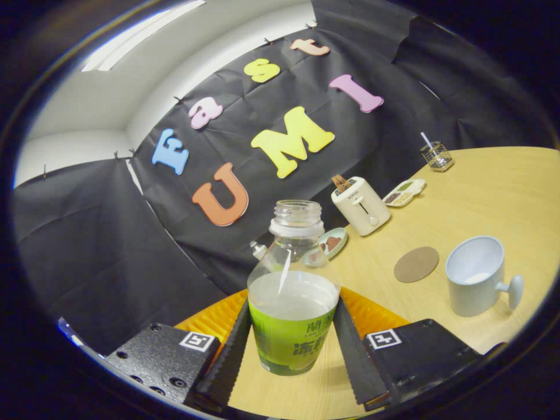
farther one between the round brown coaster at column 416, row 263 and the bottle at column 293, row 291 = round brown coaster
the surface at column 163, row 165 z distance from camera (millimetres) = 999
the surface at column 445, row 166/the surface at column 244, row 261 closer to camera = surface at column 445, row 166
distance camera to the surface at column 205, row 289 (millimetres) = 821
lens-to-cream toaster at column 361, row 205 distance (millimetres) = 517
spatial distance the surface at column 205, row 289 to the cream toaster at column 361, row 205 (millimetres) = 837
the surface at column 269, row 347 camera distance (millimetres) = 103
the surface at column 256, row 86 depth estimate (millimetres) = 829
